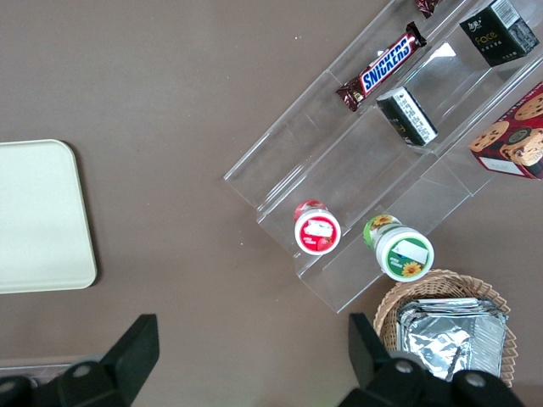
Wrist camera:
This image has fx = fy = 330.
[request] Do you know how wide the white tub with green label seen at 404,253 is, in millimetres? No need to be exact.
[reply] About 51 mm
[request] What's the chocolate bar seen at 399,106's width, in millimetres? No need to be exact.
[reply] About 38 mm
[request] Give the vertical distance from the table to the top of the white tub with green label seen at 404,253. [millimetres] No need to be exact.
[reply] About 235 mm
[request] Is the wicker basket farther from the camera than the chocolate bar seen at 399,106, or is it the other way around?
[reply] The wicker basket
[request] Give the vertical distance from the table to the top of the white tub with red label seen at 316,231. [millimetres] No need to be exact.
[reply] About 173 mm
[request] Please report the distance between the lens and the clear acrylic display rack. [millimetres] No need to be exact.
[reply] About 463 mm
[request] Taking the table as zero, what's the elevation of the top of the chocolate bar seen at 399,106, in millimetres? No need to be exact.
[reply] About 143 mm
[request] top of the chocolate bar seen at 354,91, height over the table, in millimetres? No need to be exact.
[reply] About 51 mm
